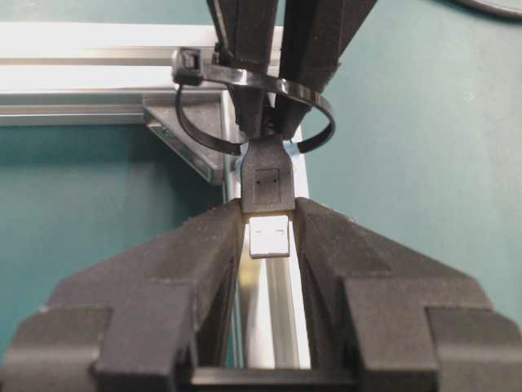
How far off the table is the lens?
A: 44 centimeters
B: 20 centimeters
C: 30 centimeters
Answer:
B
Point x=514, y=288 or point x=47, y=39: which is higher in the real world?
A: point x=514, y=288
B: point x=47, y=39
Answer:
B
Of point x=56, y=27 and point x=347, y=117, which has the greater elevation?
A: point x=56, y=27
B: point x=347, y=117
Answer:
A
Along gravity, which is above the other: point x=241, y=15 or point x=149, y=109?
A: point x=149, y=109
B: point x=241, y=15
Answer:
B
